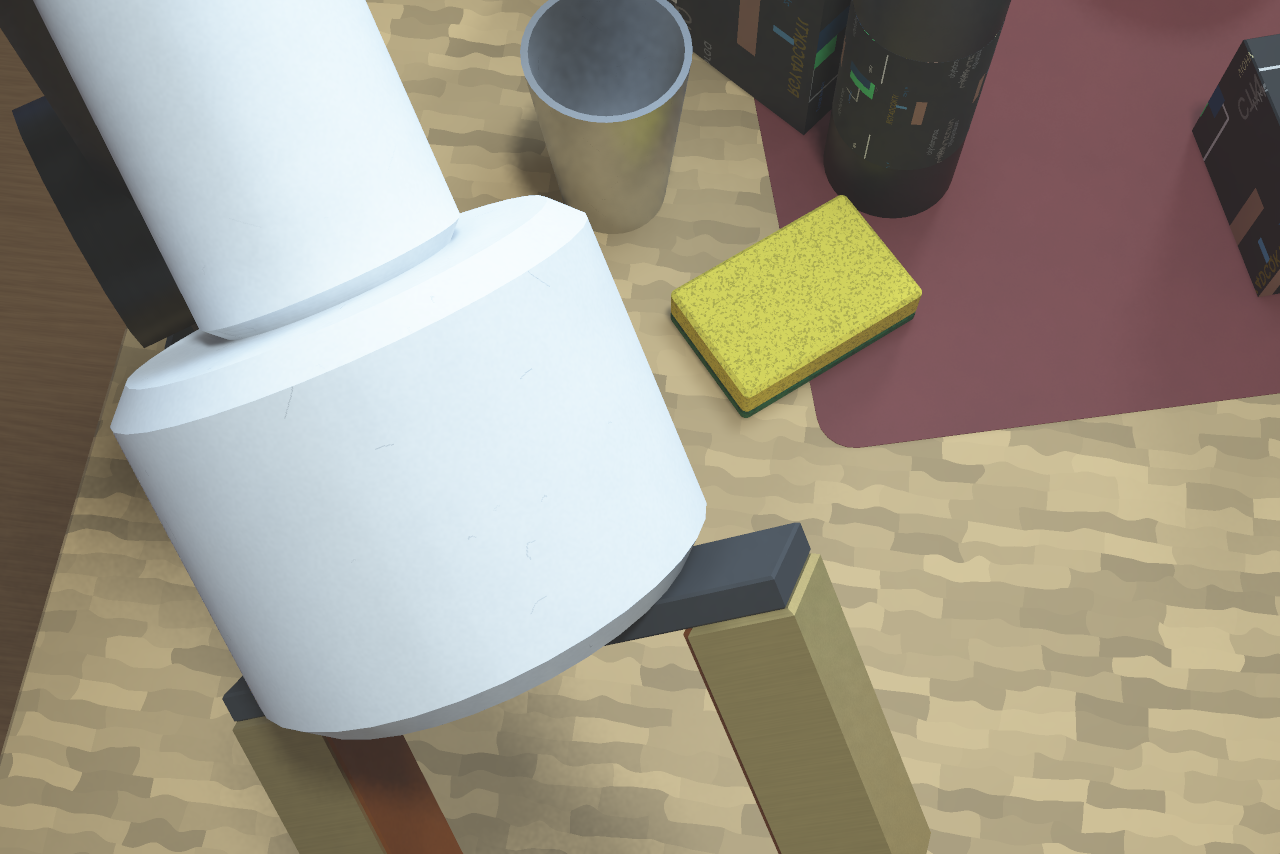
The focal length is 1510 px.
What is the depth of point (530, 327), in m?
0.219
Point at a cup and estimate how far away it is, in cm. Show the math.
Pixel: (609, 80)
Edge pixels: (537, 117), (680, 117)
Apparent span = 680 - 537 = 143 px
True span ≈ 5.7 cm
Distance = focal length × true span / apparent span = 1510 × 5.7 / 143 = 60.2 cm
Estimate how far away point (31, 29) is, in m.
0.367
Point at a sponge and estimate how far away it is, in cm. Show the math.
Pixel: (794, 305)
Edge pixels: (700, 360), (887, 247)
Apparent span = √((887 - 700)² + (360 - 247)²) = 218 px
True span ≈ 9.5 cm
Distance = focal length × true span / apparent span = 1510 × 9.5 / 218 = 65.8 cm
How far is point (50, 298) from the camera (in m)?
1.673
